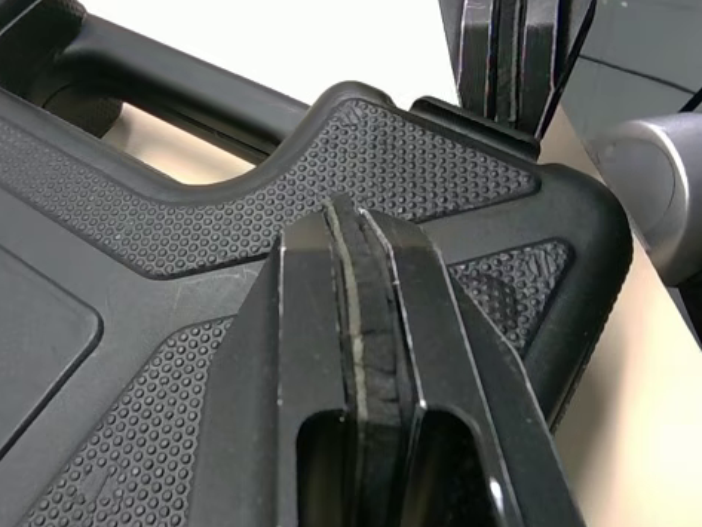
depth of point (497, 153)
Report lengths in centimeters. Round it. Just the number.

12

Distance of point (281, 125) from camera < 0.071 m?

no

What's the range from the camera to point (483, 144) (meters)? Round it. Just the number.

0.11

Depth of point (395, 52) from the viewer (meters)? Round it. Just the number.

0.21

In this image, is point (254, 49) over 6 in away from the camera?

yes

